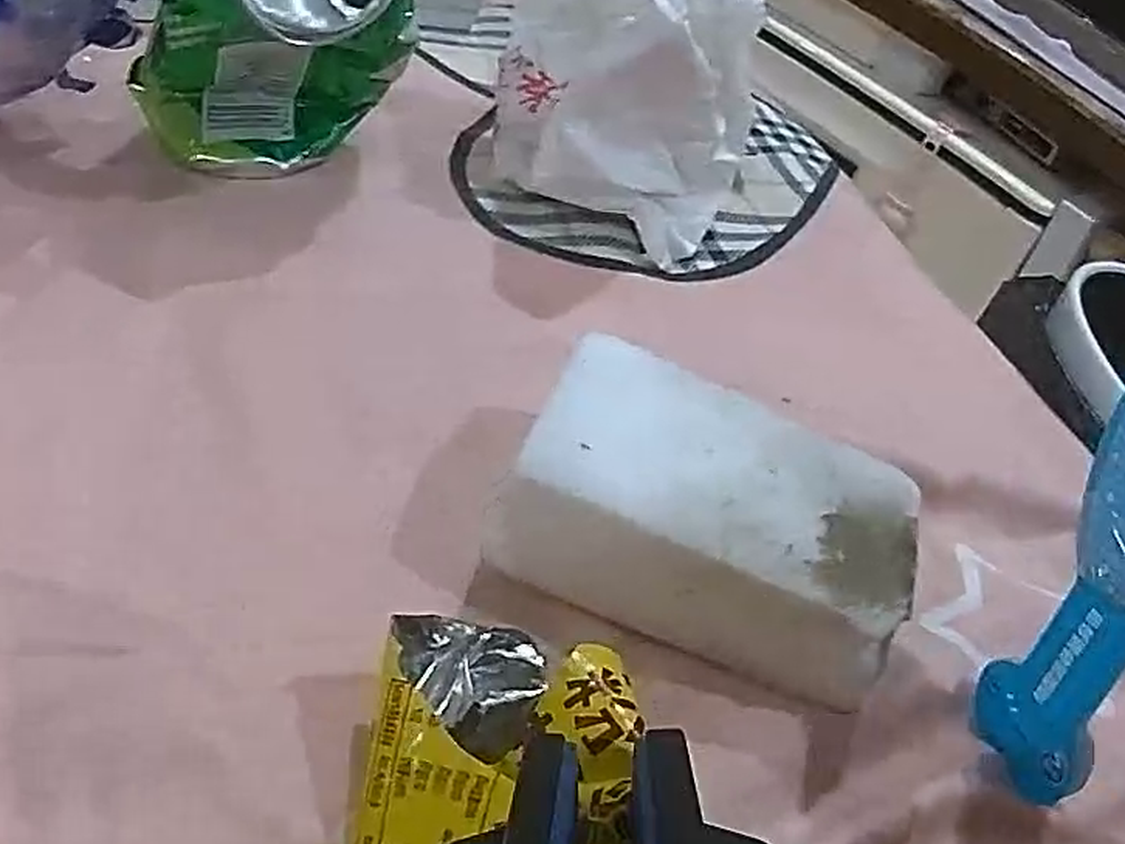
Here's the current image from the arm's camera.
**Starting your eye at the blue foil wrapper at pixel (3, 22) in the image and moving it to the grubby white foam block at pixel (701, 525), does your gaze move right or left?**
right

**To give the crumpled yellow foil snack wrapper at pixel (437, 789) more sideways clearance from the grubby white foam block at pixel (701, 525), which way should the crumpled yellow foil snack wrapper at pixel (437, 789) be slid in the image, right or left?**
left

**On the horizontal interval spanning the centers of the blue foil wrapper at pixel (3, 22) and the crumpled yellow foil snack wrapper at pixel (437, 789), which end, left or right, is the crumpled yellow foil snack wrapper at pixel (437, 789) at?**
right

